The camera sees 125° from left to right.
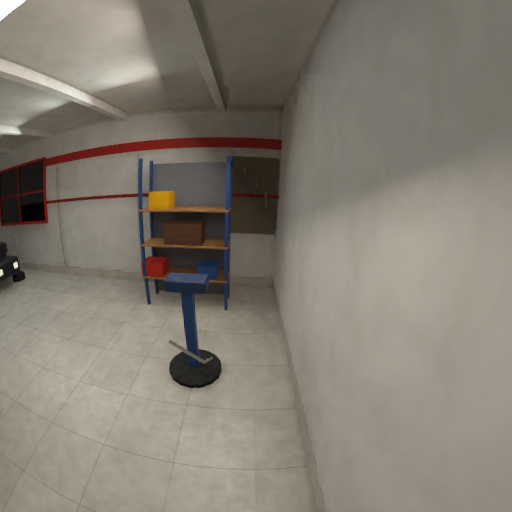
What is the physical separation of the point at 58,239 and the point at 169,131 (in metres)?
3.432

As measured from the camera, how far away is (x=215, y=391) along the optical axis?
1.958 meters

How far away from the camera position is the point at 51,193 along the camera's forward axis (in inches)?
142.77

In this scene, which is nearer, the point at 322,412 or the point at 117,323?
the point at 322,412

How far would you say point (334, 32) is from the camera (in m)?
0.995

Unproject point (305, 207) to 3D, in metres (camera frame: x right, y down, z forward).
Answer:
(0.437, -0.428, 2.017)

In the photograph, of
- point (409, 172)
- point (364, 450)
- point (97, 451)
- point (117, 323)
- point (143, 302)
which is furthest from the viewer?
point (143, 302)

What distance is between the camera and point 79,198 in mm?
3651

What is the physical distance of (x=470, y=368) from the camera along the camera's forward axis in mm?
328

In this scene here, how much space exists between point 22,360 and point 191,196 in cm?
333.1

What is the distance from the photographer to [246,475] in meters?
1.150

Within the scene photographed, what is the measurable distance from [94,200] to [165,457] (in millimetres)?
4387

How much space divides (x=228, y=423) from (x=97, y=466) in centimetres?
116.6

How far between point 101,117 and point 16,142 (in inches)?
104.97

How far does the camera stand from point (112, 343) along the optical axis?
2.394 m

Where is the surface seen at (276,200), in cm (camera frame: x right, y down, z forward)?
(34.7, -94.0, 390.3)

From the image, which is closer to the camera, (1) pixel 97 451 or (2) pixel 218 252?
(1) pixel 97 451

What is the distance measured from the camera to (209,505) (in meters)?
0.886

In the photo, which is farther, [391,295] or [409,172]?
[391,295]

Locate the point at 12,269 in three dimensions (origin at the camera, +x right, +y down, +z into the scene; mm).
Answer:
(-5195, 288, 3086)

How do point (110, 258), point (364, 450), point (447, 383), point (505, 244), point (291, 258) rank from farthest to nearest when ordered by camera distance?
point (110, 258) > point (291, 258) > point (364, 450) > point (447, 383) > point (505, 244)

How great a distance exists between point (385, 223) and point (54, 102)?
13.341ft

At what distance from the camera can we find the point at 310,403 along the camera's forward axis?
147.2cm
